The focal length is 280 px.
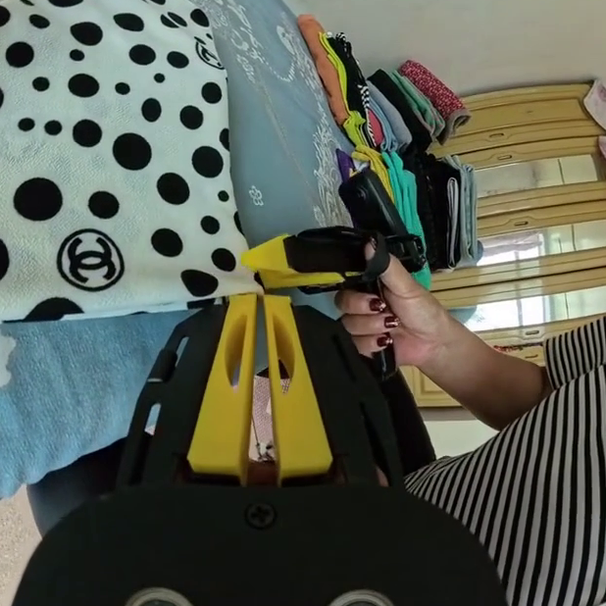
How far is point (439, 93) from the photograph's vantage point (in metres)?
1.20

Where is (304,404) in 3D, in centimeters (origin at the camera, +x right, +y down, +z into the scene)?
(0.1, 2.9, 7.7)

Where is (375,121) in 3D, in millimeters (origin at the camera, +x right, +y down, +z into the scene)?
(419, -973, 1291)

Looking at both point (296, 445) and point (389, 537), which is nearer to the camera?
point (389, 537)

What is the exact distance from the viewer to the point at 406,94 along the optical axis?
125.8 cm

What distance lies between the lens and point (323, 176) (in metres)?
0.66

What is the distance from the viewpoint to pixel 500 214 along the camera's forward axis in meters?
1.77

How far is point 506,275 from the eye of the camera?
72.98 inches

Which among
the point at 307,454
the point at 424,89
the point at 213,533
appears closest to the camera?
the point at 213,533

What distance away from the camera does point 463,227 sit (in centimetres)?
121.3

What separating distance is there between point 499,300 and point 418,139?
1383 millimetres

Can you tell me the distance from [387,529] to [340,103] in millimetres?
1154

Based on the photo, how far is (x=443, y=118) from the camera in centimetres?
126.2

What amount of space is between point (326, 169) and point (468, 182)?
0.98m

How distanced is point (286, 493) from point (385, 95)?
182.1 cm

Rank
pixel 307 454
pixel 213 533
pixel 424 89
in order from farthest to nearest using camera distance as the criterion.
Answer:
1. pixel 424 89
2. pixel 307 454
3. pixel 213 533

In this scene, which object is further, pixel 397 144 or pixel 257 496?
pixel 397 144

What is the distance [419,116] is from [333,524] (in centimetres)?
177.1

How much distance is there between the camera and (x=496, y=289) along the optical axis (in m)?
1.92

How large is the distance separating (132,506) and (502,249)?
2.44 meters

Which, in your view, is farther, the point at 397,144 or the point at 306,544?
the point at 397,144

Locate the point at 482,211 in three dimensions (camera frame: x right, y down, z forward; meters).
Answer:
(1.399, -0.690, 1.826)

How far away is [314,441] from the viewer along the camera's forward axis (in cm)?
6.8
